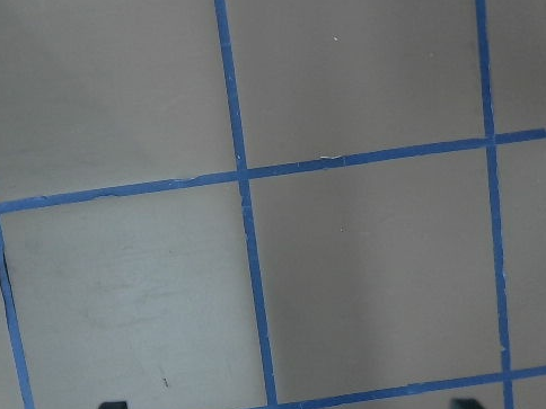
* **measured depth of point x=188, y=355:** 0.51 metres
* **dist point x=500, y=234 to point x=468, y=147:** 0.09 metres
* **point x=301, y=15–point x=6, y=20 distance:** 0.27 metres
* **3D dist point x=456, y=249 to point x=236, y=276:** 0.22 metres
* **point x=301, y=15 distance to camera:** 0.49 metres
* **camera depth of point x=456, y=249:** 0.52 metres
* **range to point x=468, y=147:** 0.51 metres
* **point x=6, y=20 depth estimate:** 0.47 metres
